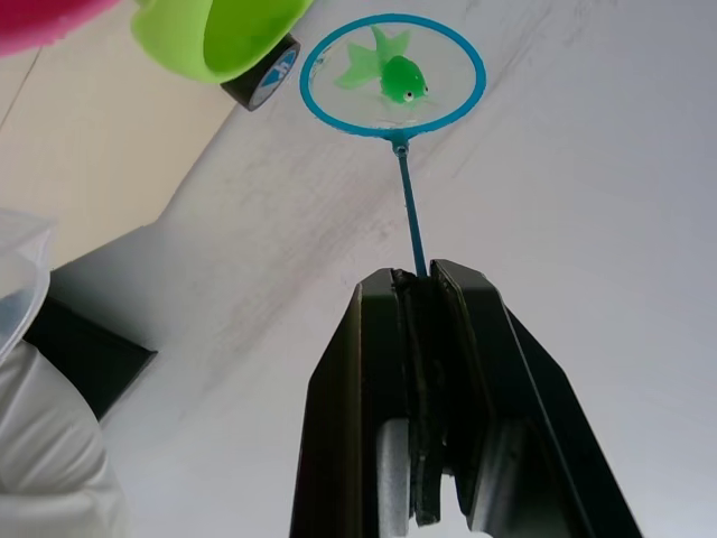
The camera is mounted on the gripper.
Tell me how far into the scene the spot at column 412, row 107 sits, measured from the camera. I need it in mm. 193 millimetres.
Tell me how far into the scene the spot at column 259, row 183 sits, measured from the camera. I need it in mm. 719 millimetres.
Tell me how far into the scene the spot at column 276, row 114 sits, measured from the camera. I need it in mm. 681 millimetres.
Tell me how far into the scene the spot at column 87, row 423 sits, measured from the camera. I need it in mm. 680 millimetres.
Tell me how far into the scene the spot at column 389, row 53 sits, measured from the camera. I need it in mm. 193 millimetres.
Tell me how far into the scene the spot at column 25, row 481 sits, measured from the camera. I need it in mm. 556 millimetres.
